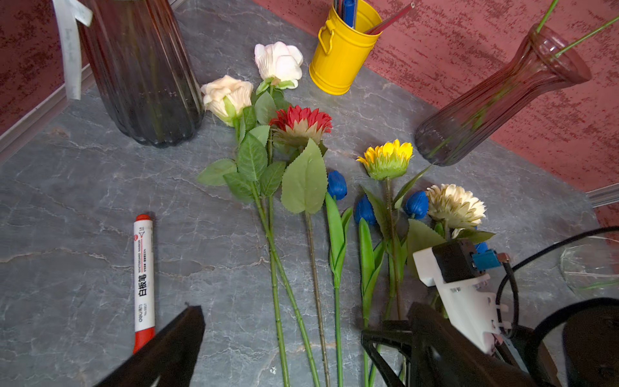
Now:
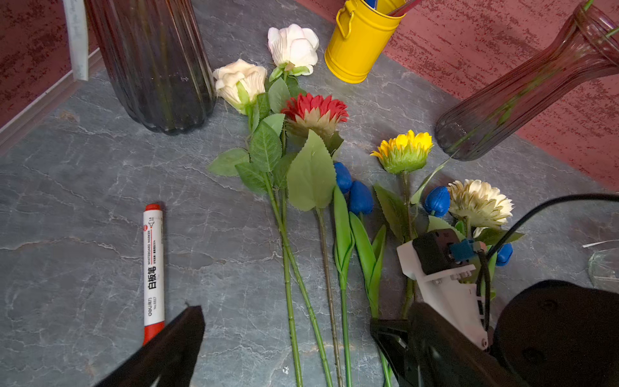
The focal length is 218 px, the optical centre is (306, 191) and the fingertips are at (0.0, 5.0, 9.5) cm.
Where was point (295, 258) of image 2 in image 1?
[282, 263]
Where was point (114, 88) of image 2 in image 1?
[105, 104]
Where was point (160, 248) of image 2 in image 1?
[150, 257]
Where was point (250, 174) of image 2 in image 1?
[238, 183]
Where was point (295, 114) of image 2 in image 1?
[285, 124]
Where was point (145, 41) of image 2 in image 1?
[135, 62]
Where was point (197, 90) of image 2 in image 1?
[185, 105]
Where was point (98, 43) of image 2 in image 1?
[90, 62]
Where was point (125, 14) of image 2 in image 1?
[116, 39]
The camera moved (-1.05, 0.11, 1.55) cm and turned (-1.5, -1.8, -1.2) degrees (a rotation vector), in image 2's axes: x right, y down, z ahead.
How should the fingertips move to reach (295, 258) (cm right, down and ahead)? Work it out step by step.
In image 1: (282, 263)
Lens distortion: small
Corrected for the turn = (282, 263) rotated by (1.5, 1.8, 1.2) degrees = (288, 256)
Shift in x = 288 − 295 = -7 px, too small to triangulate
Depth ≈ 26.5 cm
Right of the camera ≈ -1.3 cm
Down from the camera ≈ 7.6 cm
From the fingertips = (right, down, depth) − fingertips = (-1.3, 7.6, 26.5) − (0.0, 5.0, 9.5) = (-1.3, 2.6, 17.0) cm
If I closed now, would that point be between the fingertips? no
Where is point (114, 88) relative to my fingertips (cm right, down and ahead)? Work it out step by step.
In image 1: (105, 104)
Lens distortion: small
Corrected for the turn = (105, 104) rotated by (1.5, 1.8, 1.2) degrees = (117, 96)
Shift in y = 96 − 88 = 8 px, too small to triangulate
Depth ≈ 21.1 cm
Right of the camera ≈ -18.7 cm
Down from the camera ≈ -9.5 cm
From the fingertips = (right, down, depth) − fingertips = (-18.7, -9.5, 21.1) − (0.0, 5.0, 9.5) = (-18.7, -14.5, 11.6) cm
If I closed now, would that point be between the fingertips? no
